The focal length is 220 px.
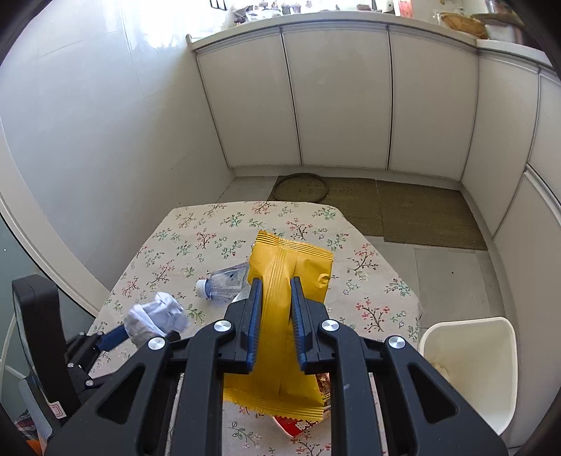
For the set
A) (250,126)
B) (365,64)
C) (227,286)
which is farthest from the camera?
(250,126)

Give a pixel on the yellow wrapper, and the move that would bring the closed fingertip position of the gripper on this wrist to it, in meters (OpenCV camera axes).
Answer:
(280,309), offset (0.001, 0.002, -0.024)

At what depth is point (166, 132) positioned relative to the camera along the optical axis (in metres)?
0.66

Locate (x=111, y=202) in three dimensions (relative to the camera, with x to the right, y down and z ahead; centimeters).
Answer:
(-48.3, -8.7, 49.6)

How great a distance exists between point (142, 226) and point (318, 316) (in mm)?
711

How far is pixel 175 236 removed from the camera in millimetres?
475

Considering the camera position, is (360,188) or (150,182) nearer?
(150,182)

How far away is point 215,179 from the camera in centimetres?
99.9

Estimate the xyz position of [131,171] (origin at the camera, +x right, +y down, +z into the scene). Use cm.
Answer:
(-45.5, -19.0, 55.0)

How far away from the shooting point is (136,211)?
1.940 feet

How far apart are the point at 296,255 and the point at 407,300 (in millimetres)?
260

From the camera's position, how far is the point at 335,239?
39.6cm

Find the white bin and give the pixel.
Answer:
(491, 368)

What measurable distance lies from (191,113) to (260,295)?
0.91 m

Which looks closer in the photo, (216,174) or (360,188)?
(360,188)

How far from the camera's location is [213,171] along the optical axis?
3.195ft

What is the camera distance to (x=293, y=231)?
419 mm

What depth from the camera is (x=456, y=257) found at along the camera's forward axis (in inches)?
22.30

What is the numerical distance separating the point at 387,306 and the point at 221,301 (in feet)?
0.88
